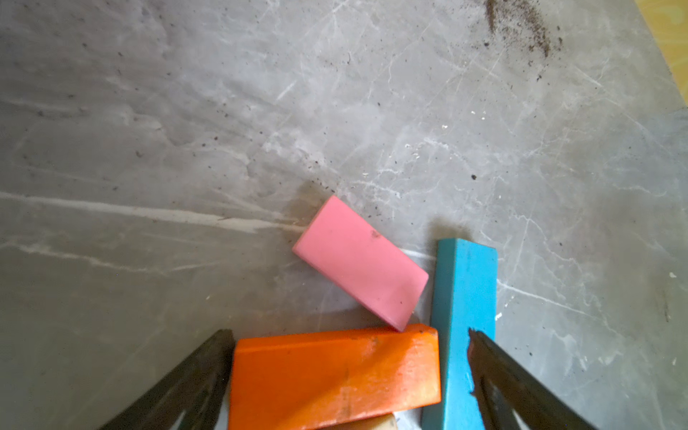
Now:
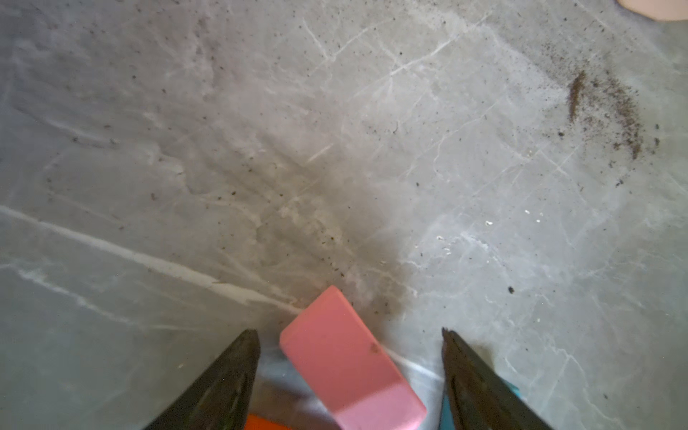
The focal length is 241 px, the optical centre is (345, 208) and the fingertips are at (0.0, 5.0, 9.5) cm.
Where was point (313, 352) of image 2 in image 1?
[326, 245]
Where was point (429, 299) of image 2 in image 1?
[410, 197]
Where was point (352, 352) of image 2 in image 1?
[358, 239]
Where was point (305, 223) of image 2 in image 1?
[289, 153]
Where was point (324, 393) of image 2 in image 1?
[342, 278]
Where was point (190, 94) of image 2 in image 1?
[147, 54]
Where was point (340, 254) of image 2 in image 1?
[327, 174]
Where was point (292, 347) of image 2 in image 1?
[306, 248]
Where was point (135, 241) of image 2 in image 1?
[132, 198]
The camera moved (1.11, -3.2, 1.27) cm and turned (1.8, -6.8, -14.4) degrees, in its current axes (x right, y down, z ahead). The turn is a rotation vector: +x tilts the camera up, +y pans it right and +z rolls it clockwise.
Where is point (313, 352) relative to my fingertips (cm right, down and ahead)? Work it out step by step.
In image 1: (326, 245)
Lens distortion: small
Corrected for the turn = (326, 245) rotated by (-1.8, 6.8, 14.4) degrees = (345, 250)
Shift in y = 250 - 352 = -102 px
Pixels from centre = 250 - 208 = 42 px
Depth = (focal length * move down - pixels from centre * move ahead) / shift = (241 * (-3.2) - 42 * 1.27) / (-102) = (-771.2 - 53.34) / (-102) = -824.54 / (-102) = 8.1 cm
Right of the camera ~ -1.1 cm
Down from the camera ~ 4.6 cm
From the fingertips = (right, down, depth) - fingertips = (-1.1, 4.6, 8.1) - (0.0, 5.0, 9.5) = (-1.1, -0.4, -1.4) cm
Would closing now pinch that exact spot? maybe
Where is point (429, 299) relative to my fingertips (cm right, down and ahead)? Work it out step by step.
In image 1: (410, 197)
Lens distortion: small, but non-square pixels can throw off triangulation
Depth ~ 11.8 cm
Right of the camera ~ 4.1 cm
Down from the camera ~ 4.2 cm
From the fingertips = (right, down, depth) - fingertips = (4.1, 4.2, 11.8) - (0.0, 5.0, 9.5) = (4.1, -0.8, 2.3) cm
Would closing now pinch that exact spot? no
